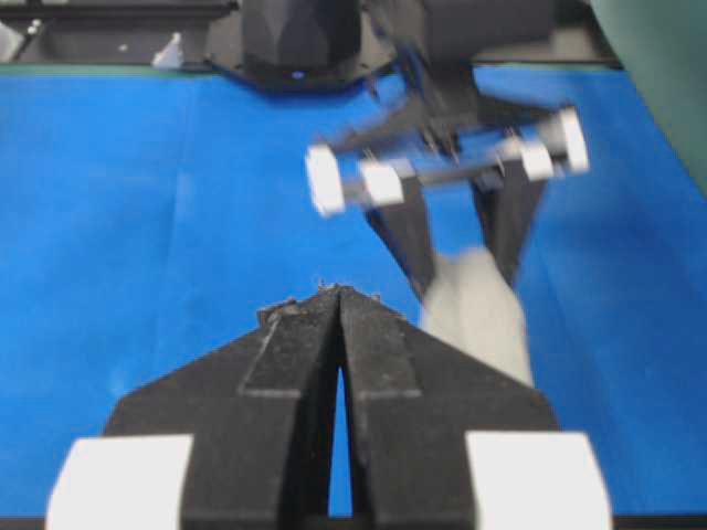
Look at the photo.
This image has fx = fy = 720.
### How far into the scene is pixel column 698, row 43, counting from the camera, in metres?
0.632 m

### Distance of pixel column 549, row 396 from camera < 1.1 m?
yep

